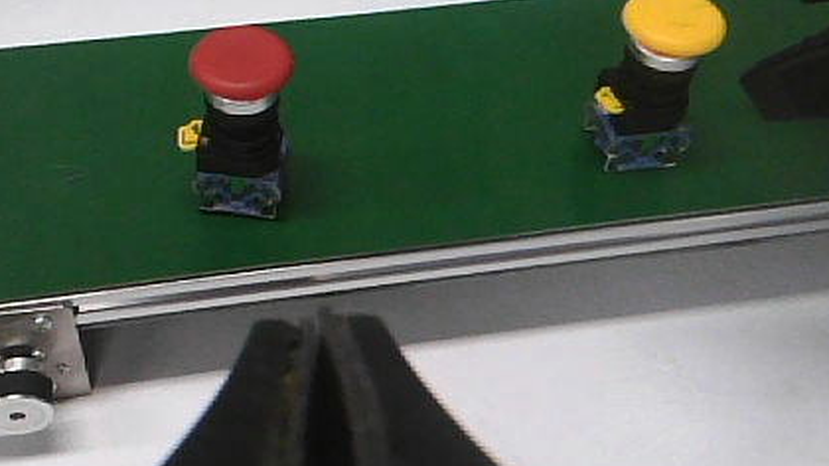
[request] the red button @ column 241, row 64, width
[reply] Roughly 37mm.
[request] Find the depth of the round yellow button @ column 676, row 24.
[reply] About 366mm from the camera.
